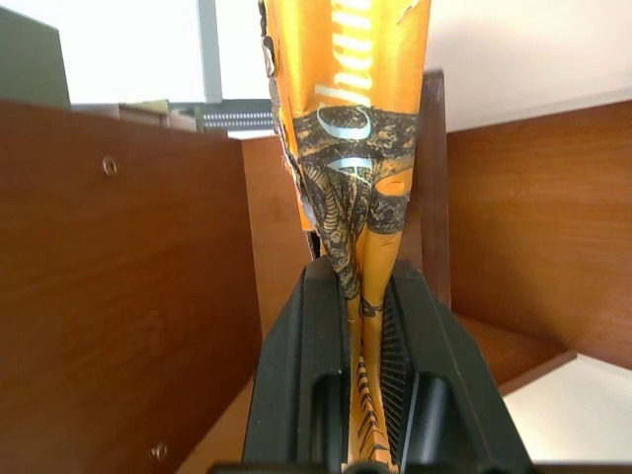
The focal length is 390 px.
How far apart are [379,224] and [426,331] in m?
0.02

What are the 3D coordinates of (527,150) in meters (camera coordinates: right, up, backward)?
(0.154, 0.064, -0.281)

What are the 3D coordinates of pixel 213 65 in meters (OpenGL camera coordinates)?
(-0.161, 0.273, -0.610)

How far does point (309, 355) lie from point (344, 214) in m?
0.03

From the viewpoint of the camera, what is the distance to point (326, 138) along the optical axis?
2.65 inches

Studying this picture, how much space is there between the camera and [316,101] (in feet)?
0.22

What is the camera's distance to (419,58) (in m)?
0.06

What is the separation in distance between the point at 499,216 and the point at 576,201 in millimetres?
63

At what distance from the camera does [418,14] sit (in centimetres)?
6.0

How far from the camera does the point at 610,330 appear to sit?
25.5cm

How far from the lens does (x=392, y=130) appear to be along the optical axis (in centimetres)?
6.6

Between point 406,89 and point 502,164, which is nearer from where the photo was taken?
point 406,89

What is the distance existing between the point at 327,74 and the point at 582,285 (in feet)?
0.91

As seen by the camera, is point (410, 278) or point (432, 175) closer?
point (410, 278)

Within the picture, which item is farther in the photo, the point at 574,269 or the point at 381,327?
the point at 574,269

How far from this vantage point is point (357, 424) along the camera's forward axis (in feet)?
0.29

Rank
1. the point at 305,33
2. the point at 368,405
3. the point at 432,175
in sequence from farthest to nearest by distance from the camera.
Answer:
1. the point at 432,175
2. the point at 368,405
3. the point at 305,33

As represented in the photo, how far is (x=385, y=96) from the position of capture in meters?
0.07

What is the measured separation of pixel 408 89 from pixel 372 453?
7.8 centimetres

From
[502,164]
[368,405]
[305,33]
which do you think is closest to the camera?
[305,33]

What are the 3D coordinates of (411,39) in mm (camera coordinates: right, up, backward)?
(15, 32, -62)

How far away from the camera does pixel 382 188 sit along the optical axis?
0.07 meters

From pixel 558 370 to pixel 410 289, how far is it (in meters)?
0.29
